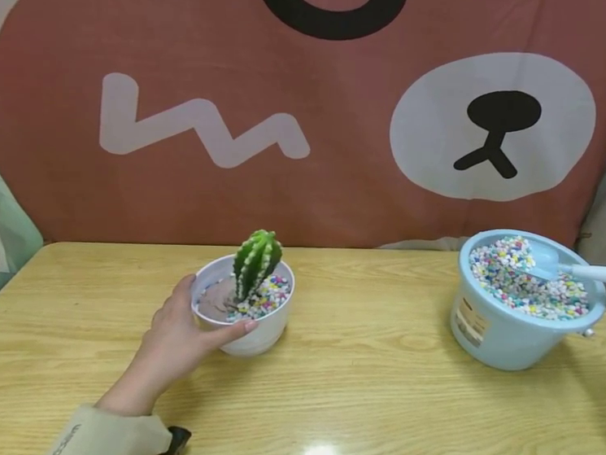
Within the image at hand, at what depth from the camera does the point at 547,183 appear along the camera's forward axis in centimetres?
60.0

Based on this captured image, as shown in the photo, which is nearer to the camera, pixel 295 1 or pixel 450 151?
pixel 295 1

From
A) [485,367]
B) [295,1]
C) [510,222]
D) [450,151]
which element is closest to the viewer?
[295,1]

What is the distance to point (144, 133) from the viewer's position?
23.44 inches

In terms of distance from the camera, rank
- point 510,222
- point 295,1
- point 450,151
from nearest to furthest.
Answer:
point 295,1 → point 450,151 → point 510,222

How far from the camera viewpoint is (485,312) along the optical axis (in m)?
0.466

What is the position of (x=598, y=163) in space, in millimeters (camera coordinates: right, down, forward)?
(533, -128, 608)

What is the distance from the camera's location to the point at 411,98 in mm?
533

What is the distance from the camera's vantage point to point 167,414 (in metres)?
0.509

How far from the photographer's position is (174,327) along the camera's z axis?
449 millimetres

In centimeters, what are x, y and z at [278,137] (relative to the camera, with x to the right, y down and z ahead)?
(-3.5, -15.0, 58.8)

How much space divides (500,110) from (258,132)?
0.362 meters

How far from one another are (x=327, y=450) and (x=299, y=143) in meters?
0.446

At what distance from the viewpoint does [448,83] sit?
0.509 meters

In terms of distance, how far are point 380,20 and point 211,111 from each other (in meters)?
0.268

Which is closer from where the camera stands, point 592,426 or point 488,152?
point 592,426

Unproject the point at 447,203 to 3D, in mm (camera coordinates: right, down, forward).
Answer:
(260, -47, 660)

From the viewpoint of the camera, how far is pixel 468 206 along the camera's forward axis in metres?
0.660

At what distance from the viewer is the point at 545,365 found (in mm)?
525

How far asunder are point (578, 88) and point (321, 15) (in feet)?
1.251

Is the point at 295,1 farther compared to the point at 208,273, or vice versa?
the point at 208,273

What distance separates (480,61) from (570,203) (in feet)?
1.174

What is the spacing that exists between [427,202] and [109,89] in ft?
1.662
